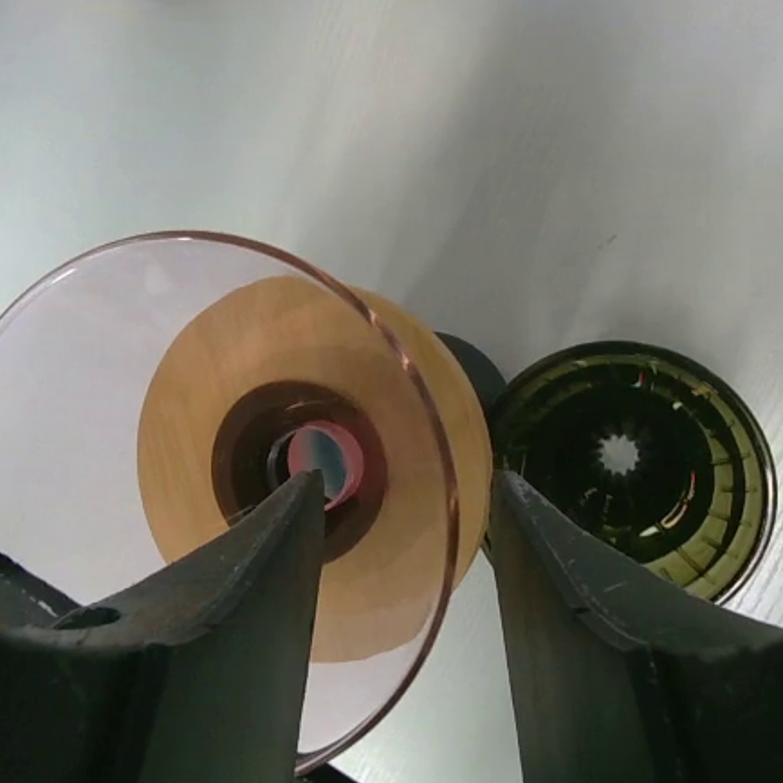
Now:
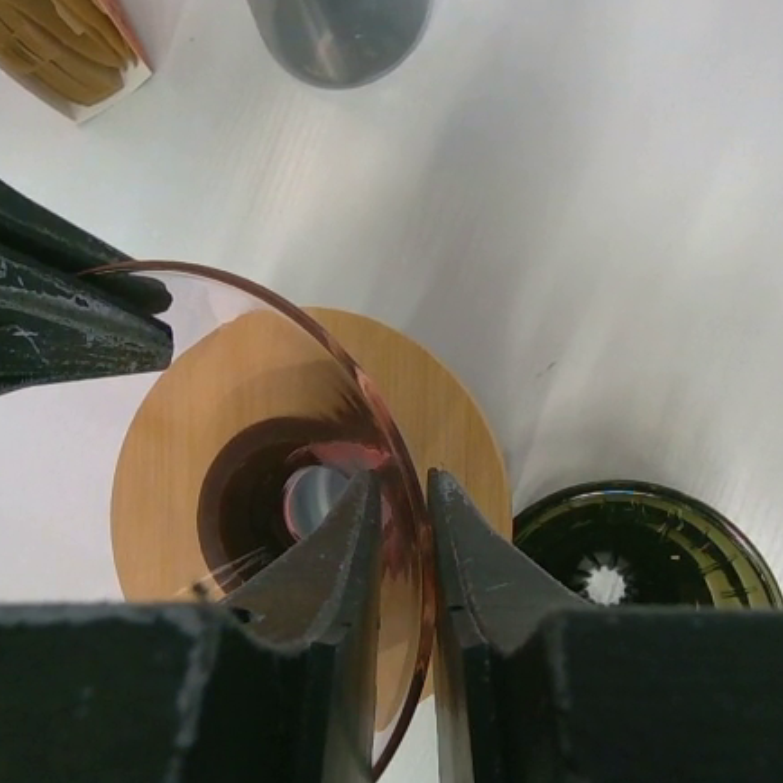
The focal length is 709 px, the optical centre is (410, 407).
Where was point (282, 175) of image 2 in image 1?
[342, 43]
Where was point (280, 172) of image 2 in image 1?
[341, 39]
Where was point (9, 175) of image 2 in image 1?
[84, 46]
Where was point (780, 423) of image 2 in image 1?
out of view
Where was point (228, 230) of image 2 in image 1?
[289, 99]
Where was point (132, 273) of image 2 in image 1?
moved
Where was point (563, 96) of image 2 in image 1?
out of view
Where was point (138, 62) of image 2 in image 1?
out of view
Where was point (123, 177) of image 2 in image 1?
[190, 47]
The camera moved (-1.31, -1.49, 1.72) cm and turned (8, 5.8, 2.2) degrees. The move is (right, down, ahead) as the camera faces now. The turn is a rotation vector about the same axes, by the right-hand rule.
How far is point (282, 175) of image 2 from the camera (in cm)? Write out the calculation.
Same point in image 1: (342, 43)
Lens distortion: small
Corrected for the turn = (342, 43) rotated by (-8, -5.8, -2.2) degrees = (263, 160)
Parallax in x = 263 - 282 = -19 px
Pixels from centre = 263 - 410 = -147 px
Depth = (focal length · move right - pixels from centre · move ahead) / parallax = (709 · (-1.31) - (-147) · 1.72) / (-19) = (-928.79 - (-252.84)) / (-19) = -675.95 / (-19) = 35.6 cm
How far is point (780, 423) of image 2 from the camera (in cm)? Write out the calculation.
Same point in image 1: out of view, so can't triangulate
Depth ≈ 30.3 cm
